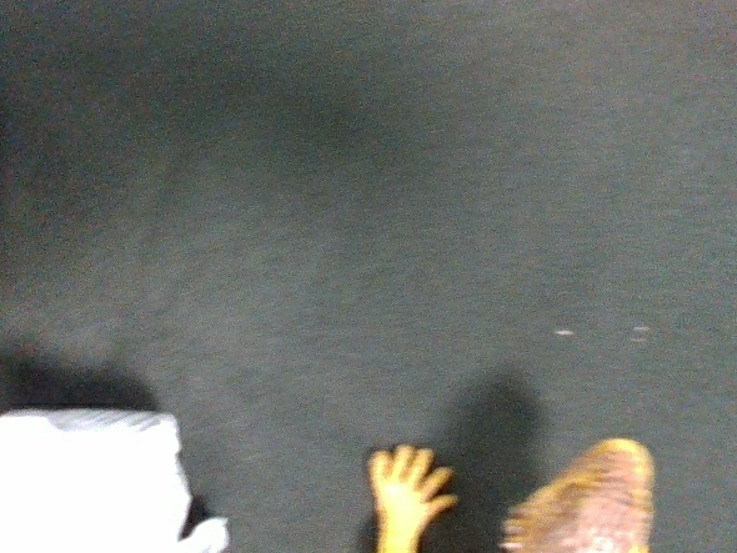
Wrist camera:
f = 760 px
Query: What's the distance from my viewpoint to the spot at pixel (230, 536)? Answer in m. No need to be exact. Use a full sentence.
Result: Seen from the camera, the spot at pixel (230, 536) lies at a depth of 0.22 metres.
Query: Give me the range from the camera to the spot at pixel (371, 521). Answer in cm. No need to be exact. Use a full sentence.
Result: The spot at pixel (371, 521) is at a depth of 22 centimetres.
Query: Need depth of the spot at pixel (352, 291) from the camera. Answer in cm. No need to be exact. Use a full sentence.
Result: Measured from the camera, the spot at pixel (352, 291) is 22 centimetres away.
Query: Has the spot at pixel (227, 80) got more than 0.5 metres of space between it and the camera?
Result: no
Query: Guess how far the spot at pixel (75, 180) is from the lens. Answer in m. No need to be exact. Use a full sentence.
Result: The spot at pixel (75, 180) is at a depth of 0.23 metres.
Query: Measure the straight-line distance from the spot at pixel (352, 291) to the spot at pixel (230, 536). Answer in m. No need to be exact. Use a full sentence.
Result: The segment joining the spot at pixel (352, 291) and the spot at pixel (230, 536) has a length of 0.08 metres.
